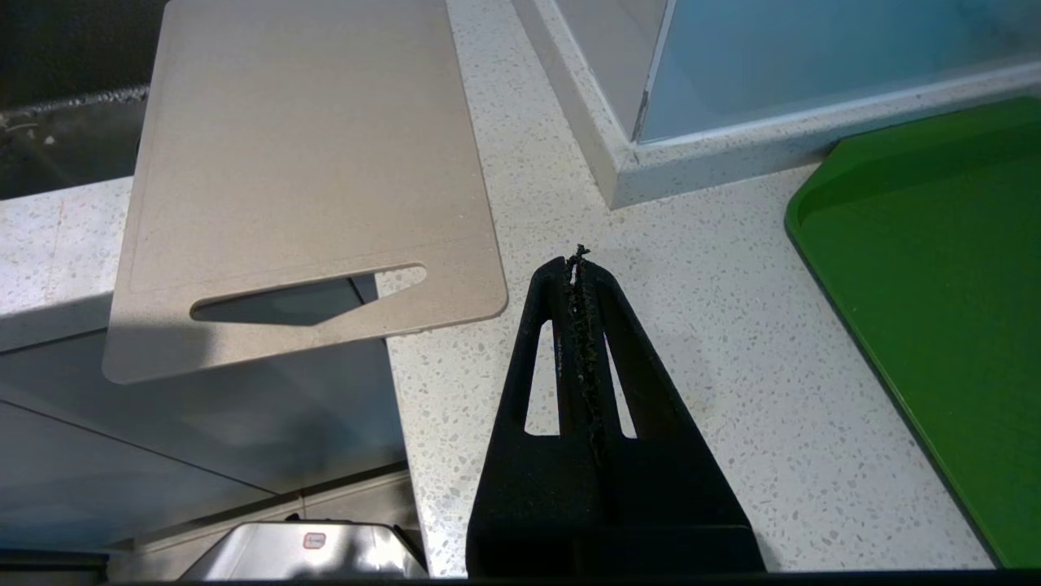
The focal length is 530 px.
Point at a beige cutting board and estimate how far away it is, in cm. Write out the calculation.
Location: (309, 181)
Endpoints: (131, 195), (472, 134)
Span in the image = √((472 - 131)² + (195 - 134)²) = 346 px
Physical span ≈ 24.7 cm
Depth = focal length · physical span / span in the image = 530 · 24.7 / 346 = 37.8 cm
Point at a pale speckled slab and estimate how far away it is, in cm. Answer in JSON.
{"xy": [836, 485], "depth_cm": 28.1}
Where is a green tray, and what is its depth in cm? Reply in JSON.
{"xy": [912, 220], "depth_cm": 37.1}
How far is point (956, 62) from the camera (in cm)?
35.8
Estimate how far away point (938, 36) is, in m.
0.329
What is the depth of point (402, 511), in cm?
105.0
